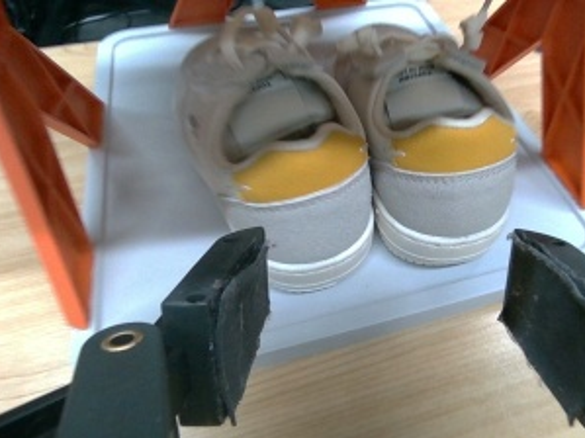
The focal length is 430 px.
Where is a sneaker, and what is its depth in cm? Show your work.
Pixel: (267, 112)
Opposite edges: (206, 180), (358, 117)
Apparent size = sqrt((358 - 206)^2 + (180 - 117)^2) = 165 px
Real size: about 6.2 cm
Distance = focal length * real size / apparent size = 430 * 6.2 / 165 = 16.2 cm
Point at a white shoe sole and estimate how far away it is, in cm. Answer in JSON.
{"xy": [425, 249], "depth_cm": 17.7}
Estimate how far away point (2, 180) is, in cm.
22.9
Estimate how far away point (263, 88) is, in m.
0.164
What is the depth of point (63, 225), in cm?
16.8
